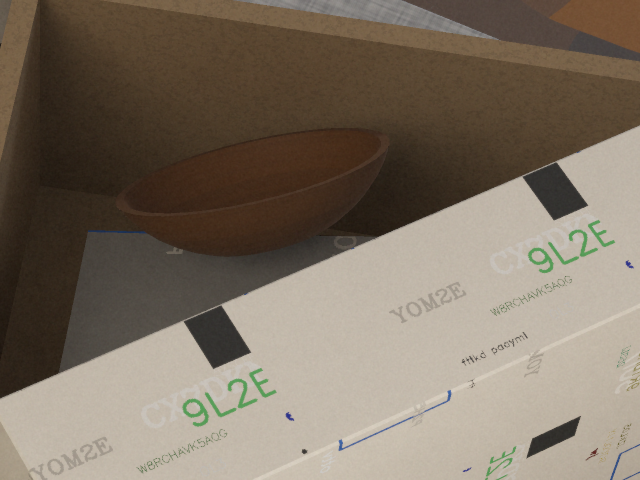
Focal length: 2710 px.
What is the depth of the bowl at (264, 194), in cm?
90.7
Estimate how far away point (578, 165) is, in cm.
80.5
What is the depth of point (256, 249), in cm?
90.7
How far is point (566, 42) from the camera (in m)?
2.044
